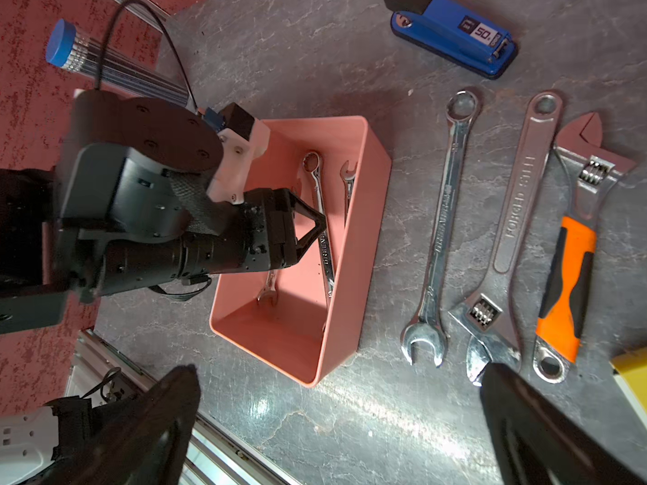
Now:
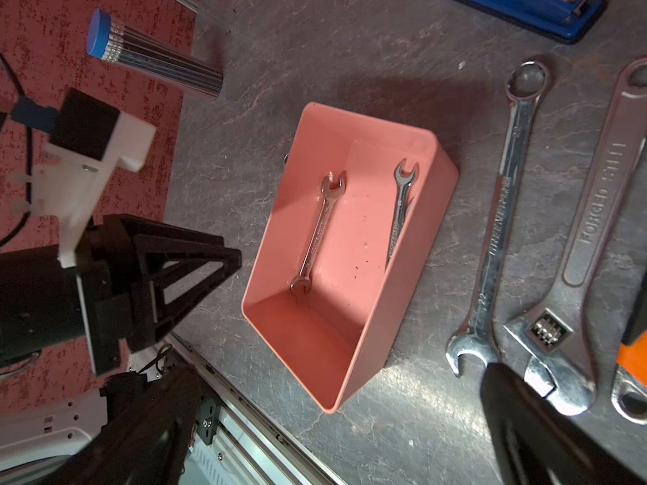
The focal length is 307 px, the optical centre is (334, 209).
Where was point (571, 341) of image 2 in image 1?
[501, 319]
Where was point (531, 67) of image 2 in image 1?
[464, 96]
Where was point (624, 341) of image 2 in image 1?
[540, 315]
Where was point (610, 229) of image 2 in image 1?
[527, 226]
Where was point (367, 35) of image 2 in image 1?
[330, 63]
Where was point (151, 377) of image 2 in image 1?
[96, 402]
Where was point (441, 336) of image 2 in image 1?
[396, 328]
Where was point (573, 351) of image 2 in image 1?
[503, 328]
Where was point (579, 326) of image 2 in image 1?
[507, 306]
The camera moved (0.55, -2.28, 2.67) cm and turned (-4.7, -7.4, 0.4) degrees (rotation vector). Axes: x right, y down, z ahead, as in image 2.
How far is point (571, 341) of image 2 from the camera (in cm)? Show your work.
Match in image 1: (501, 319)
Lens distortion: small, but non-square pixels can throw off triangulation
Depth ≈ 22.0 cm
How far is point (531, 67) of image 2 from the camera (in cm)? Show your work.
Match in image 1: (464, 96)
Lens distortion: small, but non-square pixels can throw off triangulation
Depth ≈ 26.5 cm
